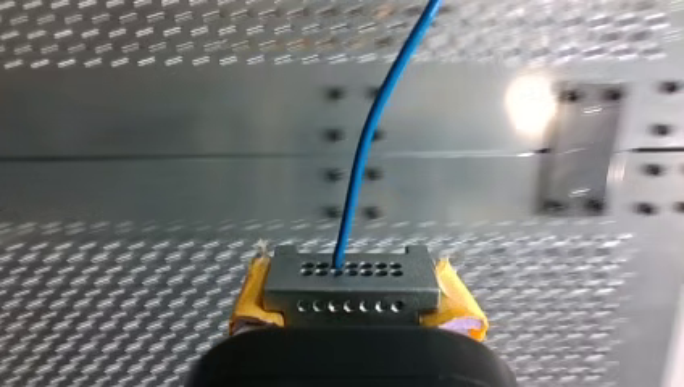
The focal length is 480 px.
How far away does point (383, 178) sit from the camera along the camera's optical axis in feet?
1.222

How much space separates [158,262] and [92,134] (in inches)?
4.33

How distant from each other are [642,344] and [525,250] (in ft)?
0.433

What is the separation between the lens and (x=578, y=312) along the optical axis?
1.304 ft

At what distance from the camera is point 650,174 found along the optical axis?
36.7 cm

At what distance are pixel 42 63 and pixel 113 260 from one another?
157 mm

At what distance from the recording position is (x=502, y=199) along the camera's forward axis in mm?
375

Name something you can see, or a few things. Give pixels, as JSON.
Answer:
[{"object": "grey connector", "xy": [350, 273]}]

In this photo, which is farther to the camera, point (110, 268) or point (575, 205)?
point (110, 268)

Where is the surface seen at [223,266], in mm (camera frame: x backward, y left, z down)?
(-393, 98, 48)

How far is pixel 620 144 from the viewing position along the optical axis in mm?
361

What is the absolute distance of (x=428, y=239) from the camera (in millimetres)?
385

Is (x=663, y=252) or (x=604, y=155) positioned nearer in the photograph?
(x=604, y=155)

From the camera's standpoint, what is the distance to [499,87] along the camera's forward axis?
354mm

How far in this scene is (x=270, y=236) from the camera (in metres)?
0.386

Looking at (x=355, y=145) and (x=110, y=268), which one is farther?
(x=110, y=268)

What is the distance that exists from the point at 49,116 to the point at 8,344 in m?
0.201

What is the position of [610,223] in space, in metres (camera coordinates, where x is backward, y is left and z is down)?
(-0.377, -0.206, 0.013)
